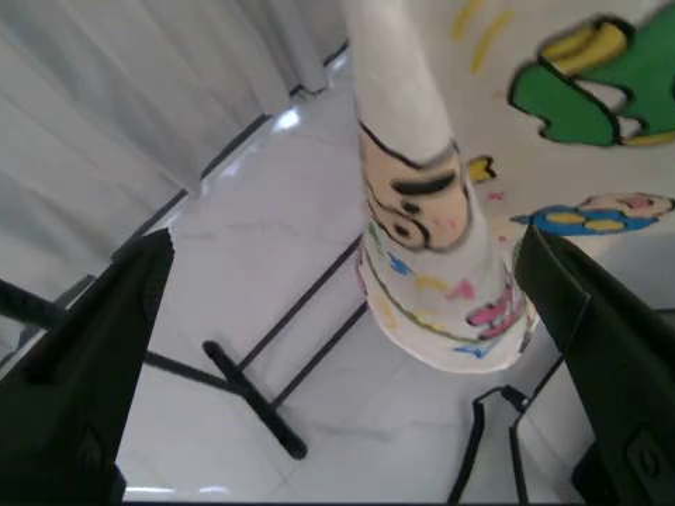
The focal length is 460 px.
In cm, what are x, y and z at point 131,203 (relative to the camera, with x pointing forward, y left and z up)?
(142.6, 66.6, 16.1)

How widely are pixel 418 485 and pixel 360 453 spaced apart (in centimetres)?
13.9

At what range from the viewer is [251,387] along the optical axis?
1.147 meters

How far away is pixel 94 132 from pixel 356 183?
75.5 cm

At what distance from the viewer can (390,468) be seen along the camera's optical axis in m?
1.010

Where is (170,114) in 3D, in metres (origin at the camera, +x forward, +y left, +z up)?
(1.353, 0.509, 0.422)

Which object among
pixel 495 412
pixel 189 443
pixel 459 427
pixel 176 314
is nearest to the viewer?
pixel 495 412

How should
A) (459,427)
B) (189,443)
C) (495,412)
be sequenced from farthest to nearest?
(189,443)
(459,427)
(495,412)

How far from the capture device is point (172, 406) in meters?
1.204

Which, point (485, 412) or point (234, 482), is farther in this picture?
point (234, 482)

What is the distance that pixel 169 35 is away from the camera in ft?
4.009

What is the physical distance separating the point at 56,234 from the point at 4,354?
474 mm

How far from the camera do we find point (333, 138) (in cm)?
146.0

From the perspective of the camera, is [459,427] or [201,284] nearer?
[459,427]

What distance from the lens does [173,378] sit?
1.239 m

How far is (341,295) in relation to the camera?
1219 mm

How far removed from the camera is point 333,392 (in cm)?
111.3

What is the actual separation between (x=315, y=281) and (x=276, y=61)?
71.3 cm

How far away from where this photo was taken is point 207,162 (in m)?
1.509

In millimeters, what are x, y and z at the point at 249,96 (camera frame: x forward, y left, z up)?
(1480, 291, 516)

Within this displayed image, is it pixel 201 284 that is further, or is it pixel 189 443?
pixel 201 284

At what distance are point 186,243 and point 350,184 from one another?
55.5 centimetres

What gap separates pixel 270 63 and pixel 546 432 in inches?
47.78
